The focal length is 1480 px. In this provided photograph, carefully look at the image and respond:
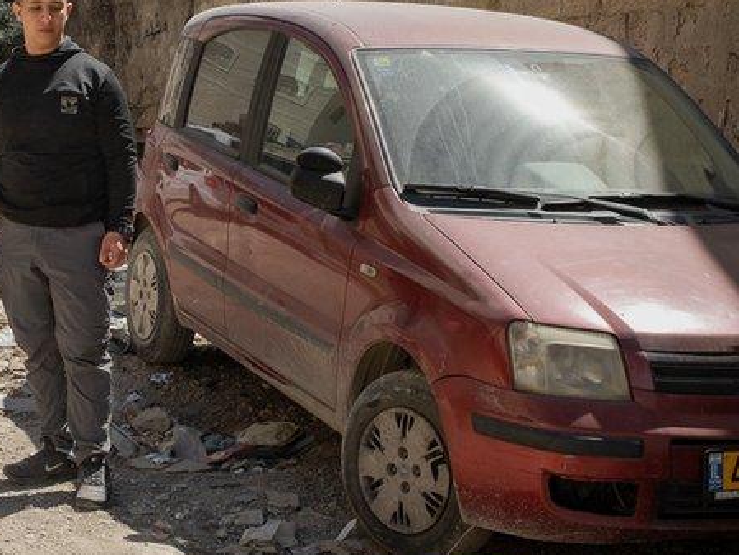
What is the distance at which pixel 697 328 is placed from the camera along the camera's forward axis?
458cm

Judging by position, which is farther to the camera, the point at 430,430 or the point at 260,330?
the point at 260,330

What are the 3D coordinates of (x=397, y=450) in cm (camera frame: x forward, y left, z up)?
(493, -9, -57)

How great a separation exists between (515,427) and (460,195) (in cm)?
104

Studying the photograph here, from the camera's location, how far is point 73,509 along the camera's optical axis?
216 inches

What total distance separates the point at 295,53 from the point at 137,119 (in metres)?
9.81

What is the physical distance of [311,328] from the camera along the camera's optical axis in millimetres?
5489

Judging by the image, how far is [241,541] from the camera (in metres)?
5.34

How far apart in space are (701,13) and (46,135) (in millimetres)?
4442

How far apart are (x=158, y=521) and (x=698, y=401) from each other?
2082mm

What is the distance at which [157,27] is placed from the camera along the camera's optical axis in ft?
49.3

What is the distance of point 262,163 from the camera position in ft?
19.9

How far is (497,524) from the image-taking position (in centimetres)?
456

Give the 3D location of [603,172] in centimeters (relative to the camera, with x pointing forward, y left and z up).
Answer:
(546, -83, 38)

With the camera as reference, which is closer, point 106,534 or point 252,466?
point 106,534

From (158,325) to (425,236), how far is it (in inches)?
102

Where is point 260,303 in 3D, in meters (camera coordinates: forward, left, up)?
(5.90, 0.43, -0.11)

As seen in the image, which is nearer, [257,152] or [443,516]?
[443,516]

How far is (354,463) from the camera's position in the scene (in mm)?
5071

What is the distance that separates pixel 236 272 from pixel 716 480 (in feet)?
7.66

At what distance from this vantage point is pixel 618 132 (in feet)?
18.5
